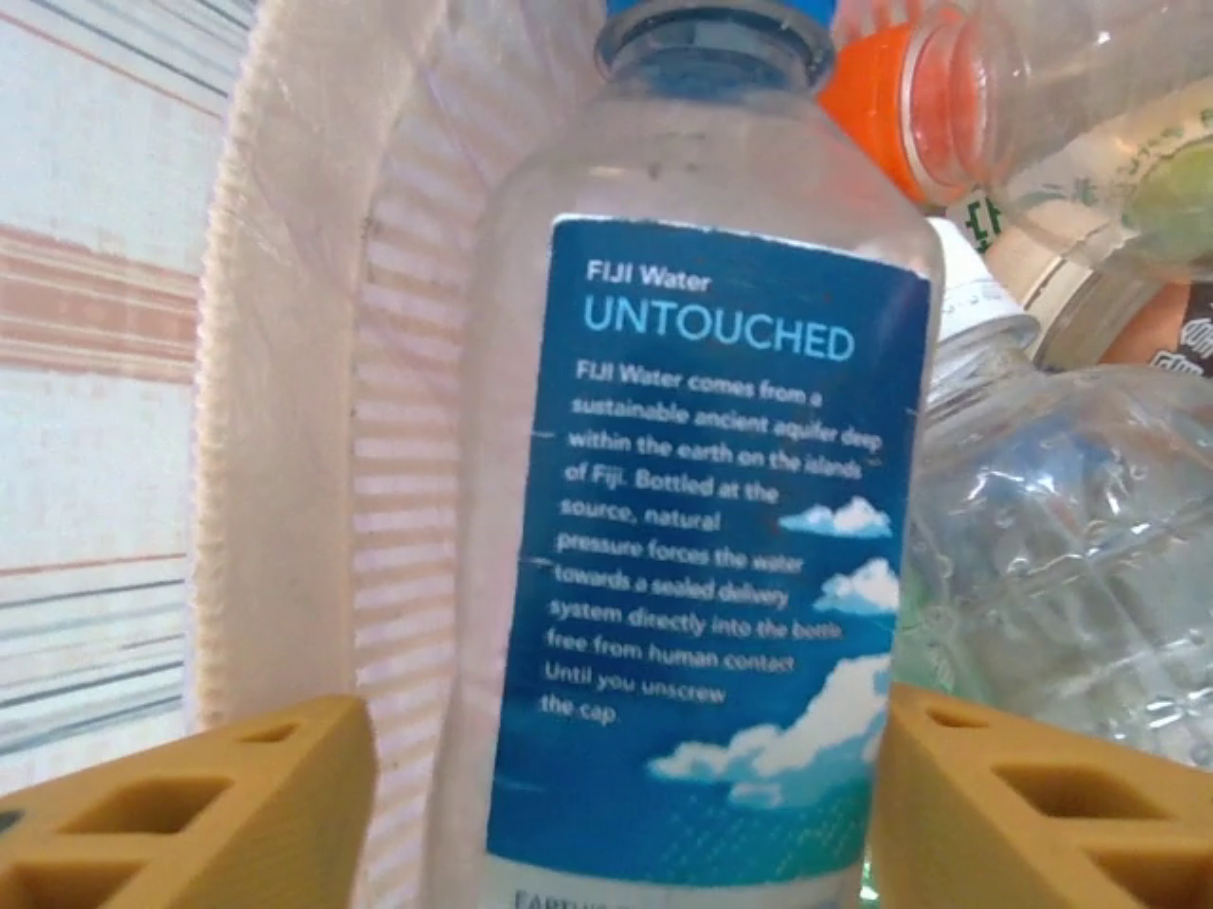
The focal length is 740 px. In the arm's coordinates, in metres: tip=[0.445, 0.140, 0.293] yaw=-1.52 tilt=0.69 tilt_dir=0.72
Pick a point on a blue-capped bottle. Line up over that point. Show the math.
Blue-capped bottle: at (706, 288)
Where the gripper would land: (605, 719)
Offset right in the picture ~ 0.020 m
Offset up in the picture ~ 0.047 m
Picture right, in the arm's axes = (cos(yaw), sin(yaw)) = (cos(-1.52), sin(-1.52)) = (0.051, -0.999)
Picture up, in the arm's axes = (-sin(yaw), cos(yaw)) = (0.999, 0.051)
Move = offset right * picture right + offset up * picture up = 0.020 * (0.051, -0.999) + 0.047 * (0.999, 0.051) = (0.048, -0.018) m
New position = tip + move = (0.445, 0.140) + (0.048, -0.018) = (0.493, 0.122) m
Length of the move = sqrt(0.048**2 + (-0.018)**2) = 0.051 m
Lined up before moving (within 0.02 m)? 0.051 >= 0.02, so no
